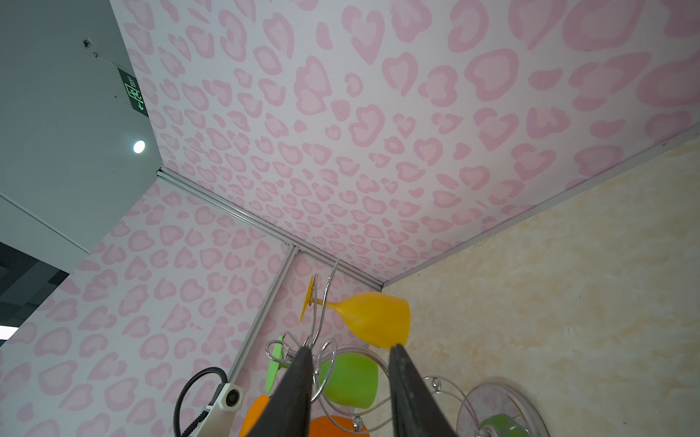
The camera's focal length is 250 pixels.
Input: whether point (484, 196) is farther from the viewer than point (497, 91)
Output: yes
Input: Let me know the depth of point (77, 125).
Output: Around 164.1cm.
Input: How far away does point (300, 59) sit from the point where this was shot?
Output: Maybe 45.9cm.
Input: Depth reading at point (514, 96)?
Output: Its depth is about 38.0cm.
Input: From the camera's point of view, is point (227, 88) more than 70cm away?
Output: no
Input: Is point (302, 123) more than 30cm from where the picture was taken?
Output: yes
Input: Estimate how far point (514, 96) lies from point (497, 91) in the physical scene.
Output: The distance is about 2.6cm.
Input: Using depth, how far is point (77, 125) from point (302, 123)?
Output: It's about 205.7cm.
